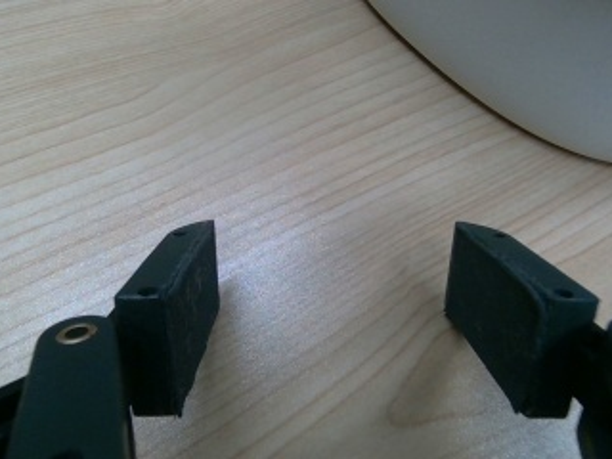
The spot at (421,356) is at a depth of 9.9 cm.
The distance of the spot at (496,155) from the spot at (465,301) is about 6.5 cm.
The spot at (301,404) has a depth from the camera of 9.3 cm.
